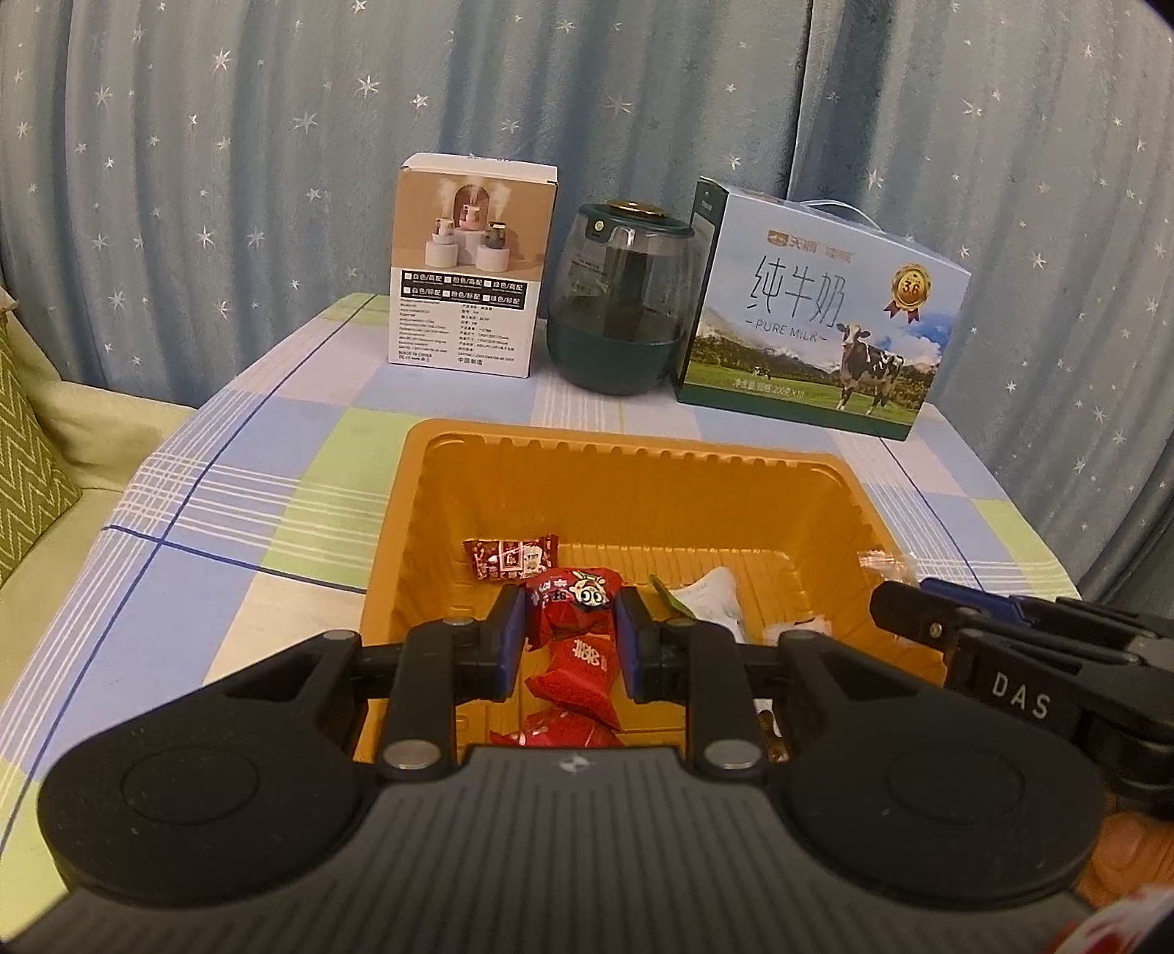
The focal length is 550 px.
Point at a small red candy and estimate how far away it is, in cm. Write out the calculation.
Pixel: (510, 560)
Edge pixels: (471, 563), (557, 558)
Span in the image = √((557 − 471)² + (563 − 558)²) = 86 px
Real span ≈ 4.7 cm
Distance = focal length × real span / span in the image = 550 × 4.7 / 86 = 30.1 cm
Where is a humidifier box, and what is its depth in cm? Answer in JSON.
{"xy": [469, 265], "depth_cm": 44.4}
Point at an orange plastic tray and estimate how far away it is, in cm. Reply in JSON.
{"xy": [624, 477], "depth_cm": 31.6}
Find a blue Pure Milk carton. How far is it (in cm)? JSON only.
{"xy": [822, 316], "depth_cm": 46.1}
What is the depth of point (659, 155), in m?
0.593
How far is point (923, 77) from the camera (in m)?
0.451
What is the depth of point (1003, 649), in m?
0.112
